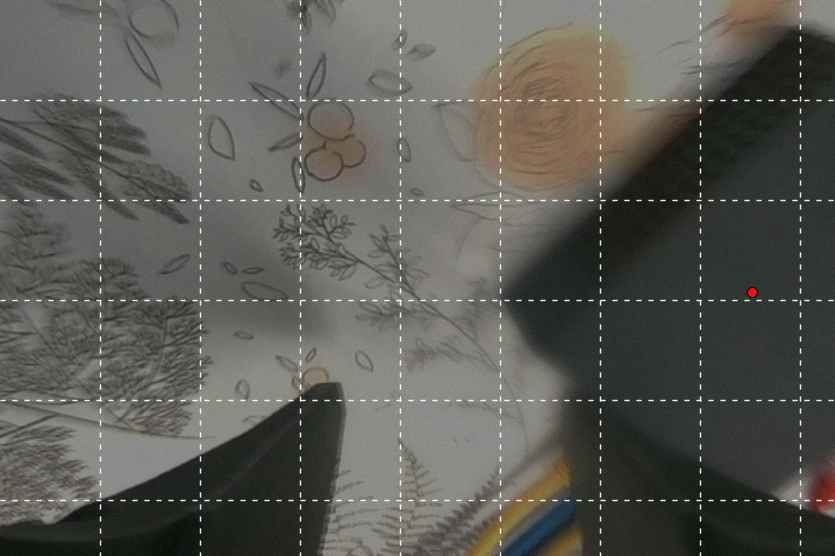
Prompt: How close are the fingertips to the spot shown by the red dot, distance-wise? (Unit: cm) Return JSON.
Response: {"answer_cm": 8.8}

